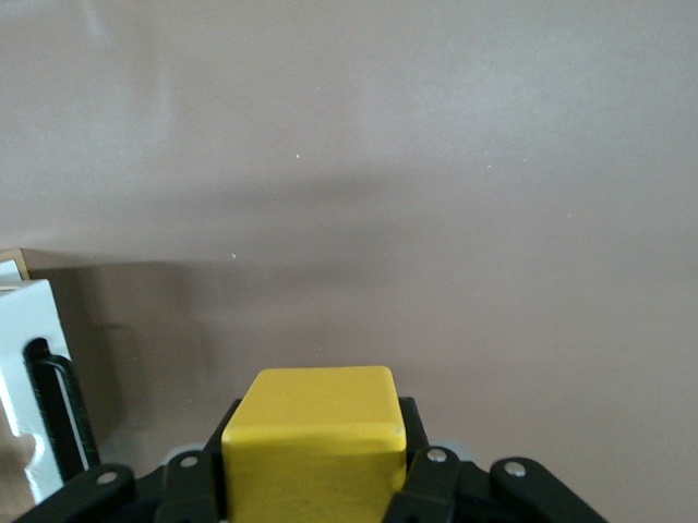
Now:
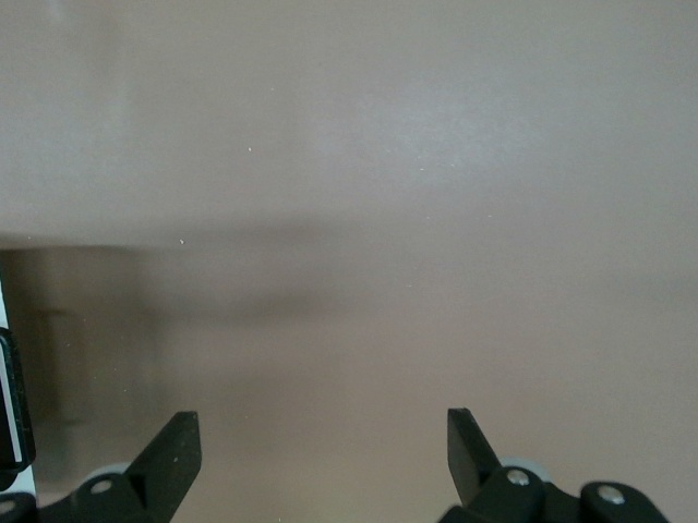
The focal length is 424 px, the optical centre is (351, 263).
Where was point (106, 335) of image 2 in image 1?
[162, 348]
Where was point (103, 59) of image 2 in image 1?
[145, 72]
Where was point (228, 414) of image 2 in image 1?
hidden
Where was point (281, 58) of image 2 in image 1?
[328, 58]
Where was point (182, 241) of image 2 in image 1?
[232, 256]
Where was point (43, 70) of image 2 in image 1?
[89, 87]
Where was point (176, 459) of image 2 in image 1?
on the gripper
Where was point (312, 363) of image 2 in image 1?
hidden
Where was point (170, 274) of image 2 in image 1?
[221, 289]
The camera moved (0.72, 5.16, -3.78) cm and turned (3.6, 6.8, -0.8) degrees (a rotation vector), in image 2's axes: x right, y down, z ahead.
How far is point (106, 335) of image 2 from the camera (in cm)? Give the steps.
In image 1: (162, 348)
Lens distortion: small
Corrected for the turn = (162, 348) rotated by (-3.6, -6.8, 0.8) degrees = (93, 379)
Shift in y = 379 - 335 = 44 px
Pixels from centre = 379 - 263 = 116 px
Depth = (focal length * move down - pixels from centre * move ahead) / shift = (424 * 5.16 - 116 * (-3.78)) / 44 = (2187.84 - (-438.48)) / 44 = 2626.32 / 44 = 59.7 cm
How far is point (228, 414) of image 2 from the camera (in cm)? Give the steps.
In image 1: hidden, so can't triangulate
Depth ~ 60.7 cm
